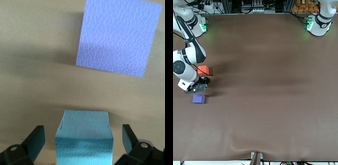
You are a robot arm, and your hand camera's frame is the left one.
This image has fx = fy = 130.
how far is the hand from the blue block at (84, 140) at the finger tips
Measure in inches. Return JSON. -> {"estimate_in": 1.4}
